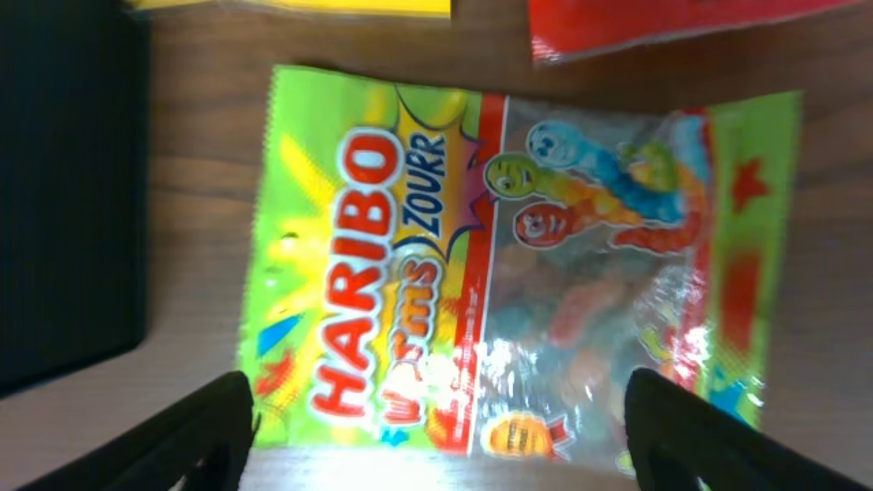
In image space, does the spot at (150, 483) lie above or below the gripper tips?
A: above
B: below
B: below
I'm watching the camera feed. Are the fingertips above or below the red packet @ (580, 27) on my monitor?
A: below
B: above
A: below
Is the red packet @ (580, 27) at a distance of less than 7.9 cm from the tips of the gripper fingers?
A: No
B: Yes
A: No
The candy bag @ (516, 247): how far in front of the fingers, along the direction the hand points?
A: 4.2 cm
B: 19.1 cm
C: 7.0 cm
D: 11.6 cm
C: 7.0 cm
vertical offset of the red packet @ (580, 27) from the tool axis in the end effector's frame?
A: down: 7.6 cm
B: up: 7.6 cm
B: up: 7.6 cm
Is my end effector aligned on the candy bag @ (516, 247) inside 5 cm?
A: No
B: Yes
B: Yes
